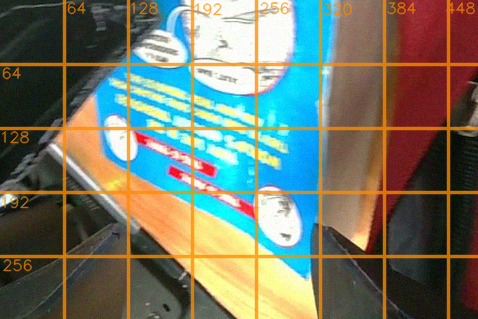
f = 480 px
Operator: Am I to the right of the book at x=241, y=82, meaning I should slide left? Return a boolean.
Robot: false
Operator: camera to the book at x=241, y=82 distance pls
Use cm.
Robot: 16
